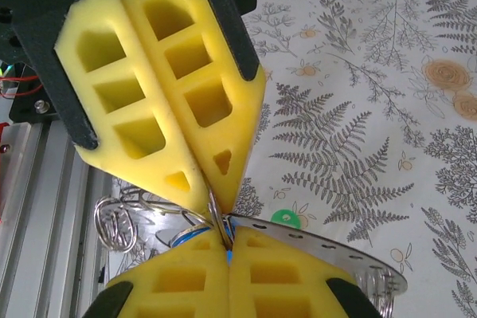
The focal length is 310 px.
wrist view, how much up or down to line the jaws with the keys @ (220, 220), in centimetres? Number only. Use signs: + is up. +1.5
How far left or right should I steer the arm to line up with the keys @ (220, 220), in centimetres? Number only. Positive means right. -0.2
